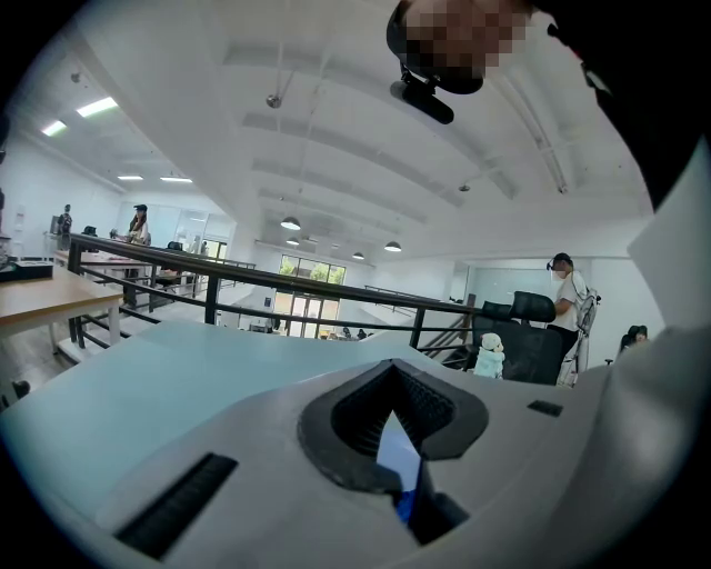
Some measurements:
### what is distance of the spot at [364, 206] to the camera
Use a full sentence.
The spot at [364, 206] has a depth from the camera of 16.4 ft.

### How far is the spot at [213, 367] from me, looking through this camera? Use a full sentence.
Measured from the camera, the spot at [213, 367] is 1.2 ft away.

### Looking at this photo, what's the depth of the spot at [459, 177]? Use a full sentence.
The distance between the lens and the spot at [459, 177] is 9.7 ft.

